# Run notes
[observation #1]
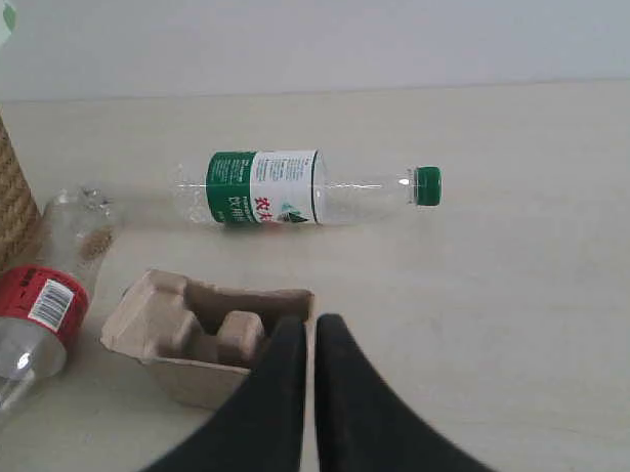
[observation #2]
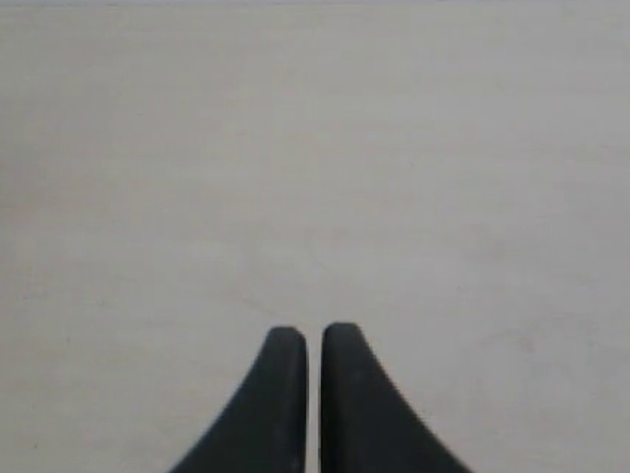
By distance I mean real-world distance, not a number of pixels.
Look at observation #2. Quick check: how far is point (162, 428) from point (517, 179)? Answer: 249 millimeters
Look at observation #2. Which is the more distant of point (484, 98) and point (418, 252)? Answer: point (484, 98)
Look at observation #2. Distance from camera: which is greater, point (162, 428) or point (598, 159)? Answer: point (598, 159)
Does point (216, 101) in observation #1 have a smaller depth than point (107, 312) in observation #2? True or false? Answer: false
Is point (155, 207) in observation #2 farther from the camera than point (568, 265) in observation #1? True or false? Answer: true
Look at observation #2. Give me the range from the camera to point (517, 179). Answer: 436 millimeters
